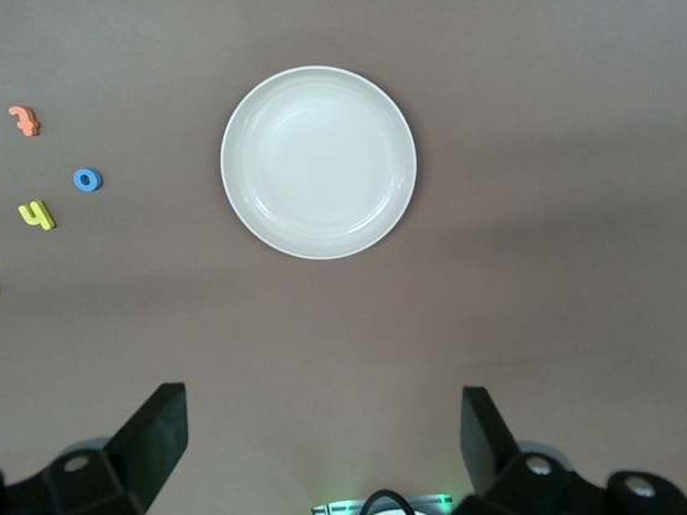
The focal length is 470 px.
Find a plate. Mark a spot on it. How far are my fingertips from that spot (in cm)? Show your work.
Where the fingertips would meet: pixel (328, 396), depth ≈ 16.4 cm
Plate: pixel (320, 148), depth ≈ 48.7 cm
Forward = object depth − fingertip depth = 48.7 − 16.4 = 32.3 cm
Right of the fingertips ≈ -2.9 cm
Down from the fingertips ≈ -14.0 cm
Total distance = √(forward² + right² + down²) = √(32.3² + (-2.9)² + (-14.0)²) = 35.3 cm
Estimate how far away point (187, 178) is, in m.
0.51
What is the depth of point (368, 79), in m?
0.47
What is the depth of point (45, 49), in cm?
46.2
